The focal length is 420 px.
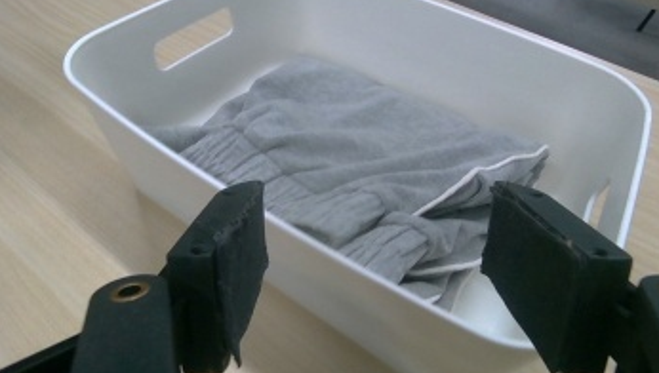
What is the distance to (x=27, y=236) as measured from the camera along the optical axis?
25.2cm

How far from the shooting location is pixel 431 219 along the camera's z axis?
0.721 feet

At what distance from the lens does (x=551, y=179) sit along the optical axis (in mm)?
289

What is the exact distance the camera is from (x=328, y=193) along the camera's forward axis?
0.765ft

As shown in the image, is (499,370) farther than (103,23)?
No

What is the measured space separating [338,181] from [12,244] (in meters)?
0.197

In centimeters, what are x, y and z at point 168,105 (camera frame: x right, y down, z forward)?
(-11.2, -5.6, 28.9)

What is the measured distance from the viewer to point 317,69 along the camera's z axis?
1.086ft

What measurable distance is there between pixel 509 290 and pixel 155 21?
253 millimetres

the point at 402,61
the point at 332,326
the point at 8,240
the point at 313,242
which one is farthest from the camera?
the point at 402,61

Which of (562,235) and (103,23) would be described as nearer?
(562,235)

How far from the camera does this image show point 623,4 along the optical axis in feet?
7.045

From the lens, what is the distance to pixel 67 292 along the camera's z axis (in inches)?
9.13

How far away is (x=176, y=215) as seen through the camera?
265 millimetres

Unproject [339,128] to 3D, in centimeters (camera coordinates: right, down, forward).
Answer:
(0.7, -4.0, 28.6)

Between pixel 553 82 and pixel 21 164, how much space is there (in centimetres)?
36.2

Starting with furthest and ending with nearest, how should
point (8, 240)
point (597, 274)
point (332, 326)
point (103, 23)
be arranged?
point (103, 23)
point (8, 240)
point (332, 326)
point (597, 274)

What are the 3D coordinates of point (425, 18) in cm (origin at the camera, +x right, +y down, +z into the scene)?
(6.8, -11.9, 28.8)

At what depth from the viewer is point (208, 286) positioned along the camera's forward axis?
69 millimetres

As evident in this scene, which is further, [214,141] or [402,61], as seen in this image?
[402,61]

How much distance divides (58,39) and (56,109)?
105 mm

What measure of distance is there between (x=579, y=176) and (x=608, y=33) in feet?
7.259
